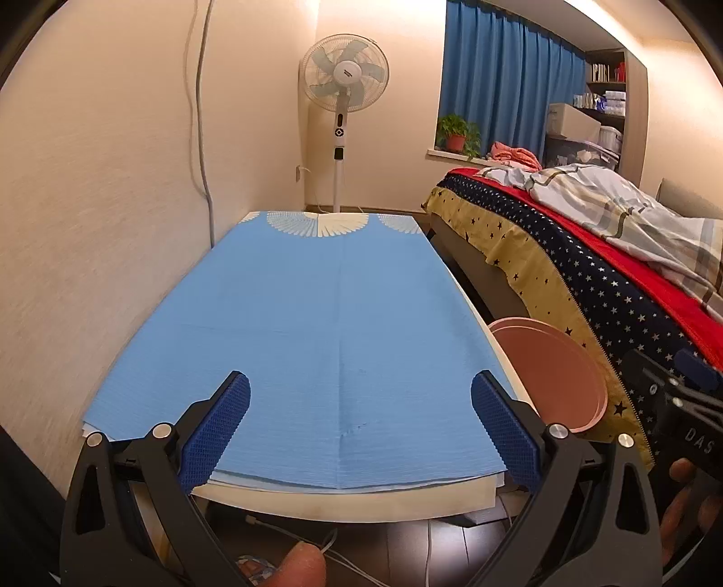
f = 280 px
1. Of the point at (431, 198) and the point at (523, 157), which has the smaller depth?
the point at (431, 198)
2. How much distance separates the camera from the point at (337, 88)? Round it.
roughly 106 cm
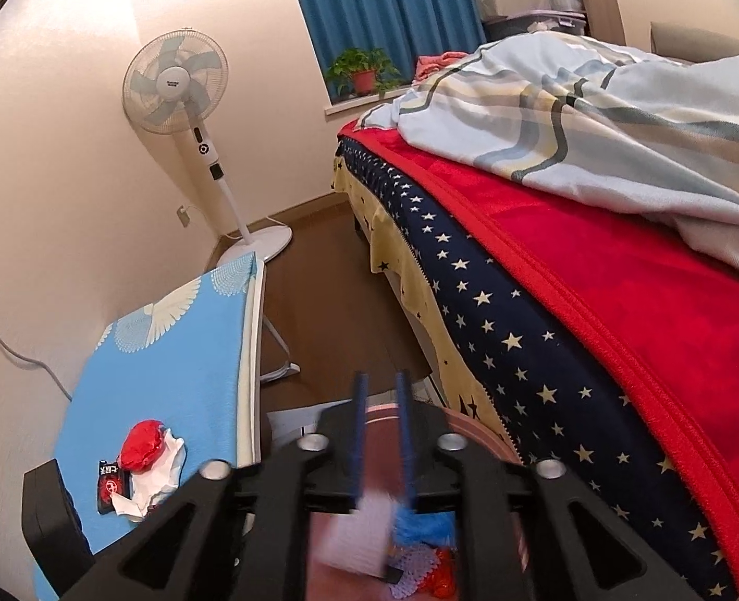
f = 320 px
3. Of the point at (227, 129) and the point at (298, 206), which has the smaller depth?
the point at (227, 129)
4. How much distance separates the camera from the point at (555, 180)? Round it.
roughly 22 cm
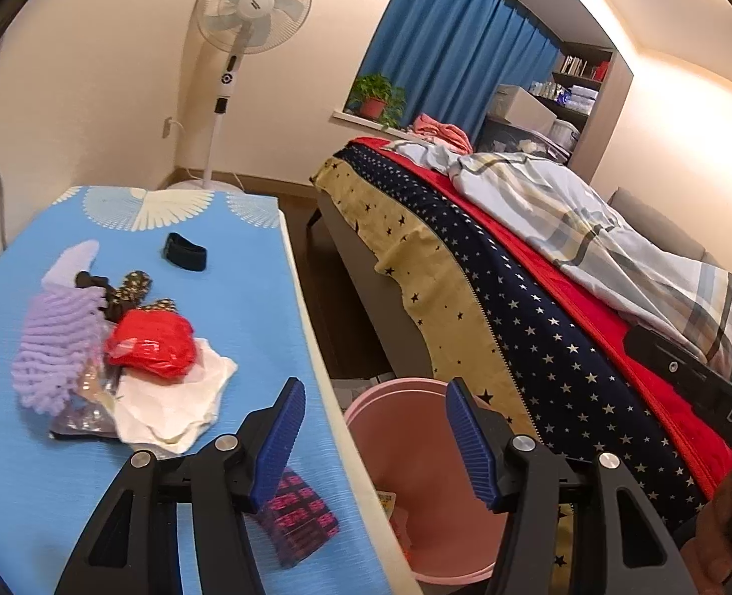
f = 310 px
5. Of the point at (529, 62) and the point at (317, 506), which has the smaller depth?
the point at (317, 506)
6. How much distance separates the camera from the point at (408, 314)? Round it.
roughly 54 cm
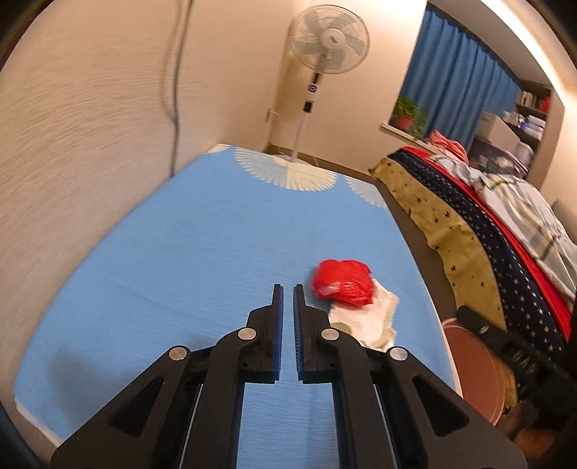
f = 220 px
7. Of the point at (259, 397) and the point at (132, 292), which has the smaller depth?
the point at (259, 397)
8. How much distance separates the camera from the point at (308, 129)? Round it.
roughly 141 cm
